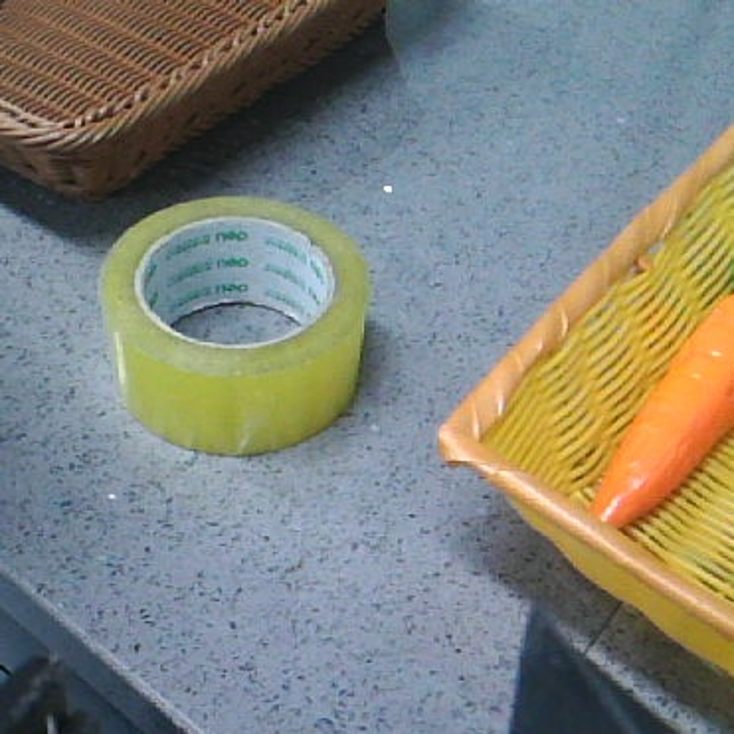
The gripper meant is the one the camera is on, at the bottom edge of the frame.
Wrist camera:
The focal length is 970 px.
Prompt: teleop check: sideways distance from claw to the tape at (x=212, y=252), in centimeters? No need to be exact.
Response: left by 4

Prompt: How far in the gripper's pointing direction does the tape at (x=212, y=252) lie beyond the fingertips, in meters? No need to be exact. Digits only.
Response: 0.34

